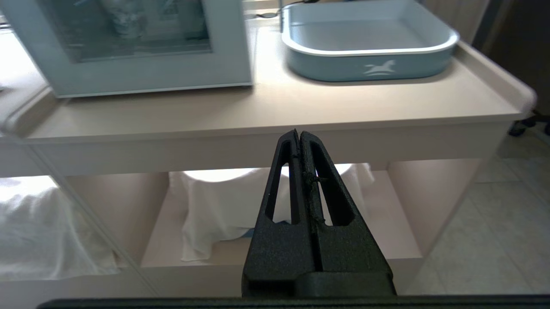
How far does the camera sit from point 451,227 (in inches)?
50.10

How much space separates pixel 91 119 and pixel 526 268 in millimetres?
1595

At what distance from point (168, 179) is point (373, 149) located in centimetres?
77.5

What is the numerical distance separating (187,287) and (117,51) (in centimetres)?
73.6

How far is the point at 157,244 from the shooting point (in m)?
0.866

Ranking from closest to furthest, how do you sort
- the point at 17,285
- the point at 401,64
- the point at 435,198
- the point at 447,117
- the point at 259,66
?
the point at 447,117, the point at 401,64, the point at 259,66, the point at 435,198, the point at 17,285

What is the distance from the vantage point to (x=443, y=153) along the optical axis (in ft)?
1.676

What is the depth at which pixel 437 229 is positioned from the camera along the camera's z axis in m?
0.708

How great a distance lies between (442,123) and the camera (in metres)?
0.455

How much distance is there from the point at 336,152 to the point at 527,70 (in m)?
2.113

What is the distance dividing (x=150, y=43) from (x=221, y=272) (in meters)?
0.649

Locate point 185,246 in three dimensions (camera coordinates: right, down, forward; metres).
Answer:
(-0.271, 0.272, 0.842)

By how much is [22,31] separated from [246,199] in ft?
1.794

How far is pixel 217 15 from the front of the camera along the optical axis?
0.447m

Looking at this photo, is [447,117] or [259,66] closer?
[447,117]

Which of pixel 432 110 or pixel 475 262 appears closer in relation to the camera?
pixel 432 110

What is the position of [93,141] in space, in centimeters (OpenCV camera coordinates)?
(-30.9, -2.5, 47.2)

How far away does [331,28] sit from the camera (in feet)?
2.459

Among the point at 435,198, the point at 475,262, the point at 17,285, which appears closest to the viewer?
the point at 435,198

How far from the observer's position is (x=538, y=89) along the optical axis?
1.758 metres

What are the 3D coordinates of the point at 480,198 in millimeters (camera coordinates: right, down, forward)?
(1009, 209, 1377)

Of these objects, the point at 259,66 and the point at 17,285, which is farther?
the point at 17,285

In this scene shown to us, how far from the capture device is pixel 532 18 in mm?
1748
